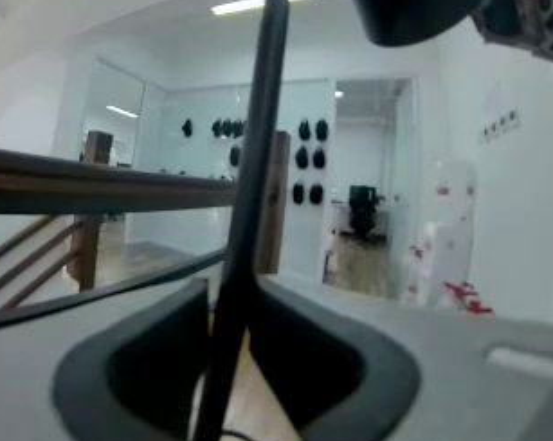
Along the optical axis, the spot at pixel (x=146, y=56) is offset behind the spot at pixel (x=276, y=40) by 283 centimetres.
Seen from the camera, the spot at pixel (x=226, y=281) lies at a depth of 11 centimetres.
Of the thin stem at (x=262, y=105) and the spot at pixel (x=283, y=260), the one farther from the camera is the spot at pixel (x=283, y=260).
